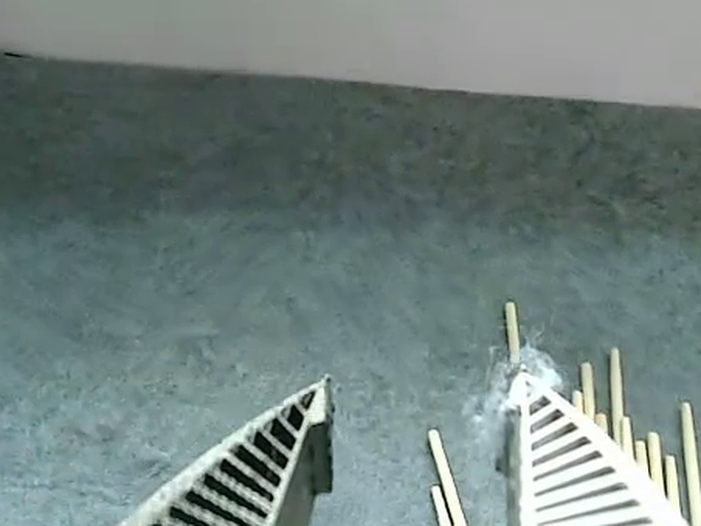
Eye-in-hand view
Question: Roughly how much farther back than the point at (542,405) is the point at (120,169)?
A: 173mm
B: 735mm
C: 84mm
D: 357mm
Answer: D

Question: Could you work out the distance between the point at (151,289) and the point at (542,405)?
A: 487mm
B: 689mm
C: 243mm
D: 344mm
Answer: D

Question: Identify whichever of the point at (658,79) and the point at (466,469) lies farther from the camera.
A: the point at (658,79)
B: the point at (466,469)
Answer: A

Question: Give me the direct distance from the point at (559,5) to the point at (658,79).
A: 42mm
B: 21mm
C: 84mm
D: 167mm
Answer: C

Question: Give me the direct distance from the point at (261,202) to the point at (120,169).
A: 210mm
B: 103mm
C: 51mm
D: 425mm
Answer: B

Question: Please report the distance between the lens and the point at (559,5).
A: 402mm
B: 862mm
C: 1850mm
Answer: A

Question: Please tell me the depth of the point at (151,289) as seen from the camera.
A: 427mm
B: 173mm
C: 272mm
Answer: A

Question: depth of the point at (261,202)
A: 753mm
B: 2120mm
C: 448mm
D: 1263mm
Answer: C

